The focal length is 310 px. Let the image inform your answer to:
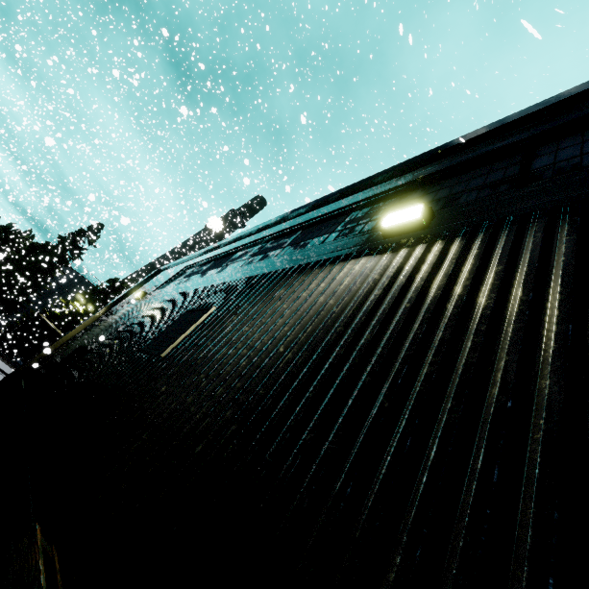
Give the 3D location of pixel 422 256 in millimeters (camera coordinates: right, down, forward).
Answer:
(1074, -323, 2573)

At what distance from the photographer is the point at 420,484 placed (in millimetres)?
1153

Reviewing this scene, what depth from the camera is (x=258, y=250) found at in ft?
23.5

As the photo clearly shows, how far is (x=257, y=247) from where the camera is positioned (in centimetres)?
750

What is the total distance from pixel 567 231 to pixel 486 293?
67 centimetres

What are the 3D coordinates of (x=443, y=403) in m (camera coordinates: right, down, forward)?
(0.67, 0.49, 1.38)

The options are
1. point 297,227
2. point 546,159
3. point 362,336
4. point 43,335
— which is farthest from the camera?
point 43,335

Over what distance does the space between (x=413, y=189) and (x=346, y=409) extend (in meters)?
4.01

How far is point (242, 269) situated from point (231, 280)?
0.34 meters

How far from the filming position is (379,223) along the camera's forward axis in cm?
427

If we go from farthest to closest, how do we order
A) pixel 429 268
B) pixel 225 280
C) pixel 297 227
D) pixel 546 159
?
pixel 297 227 → pixel 225 280 → pixel 546 159 → pixel 429 268

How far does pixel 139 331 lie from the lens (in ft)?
20.0

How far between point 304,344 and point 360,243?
1672mm

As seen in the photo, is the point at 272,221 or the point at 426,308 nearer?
the point at 426,308

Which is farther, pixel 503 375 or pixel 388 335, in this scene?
pixel 388 335

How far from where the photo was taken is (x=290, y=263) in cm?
440

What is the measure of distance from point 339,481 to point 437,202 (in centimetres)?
349

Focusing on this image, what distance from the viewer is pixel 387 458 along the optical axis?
130 centimetres

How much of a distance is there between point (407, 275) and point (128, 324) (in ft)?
23.1

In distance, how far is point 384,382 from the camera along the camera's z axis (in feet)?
5.44

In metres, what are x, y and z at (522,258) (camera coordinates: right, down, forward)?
(1.41, -0.22, 1.88)

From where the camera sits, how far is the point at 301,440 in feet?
5.38

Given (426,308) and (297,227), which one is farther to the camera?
(297,227)
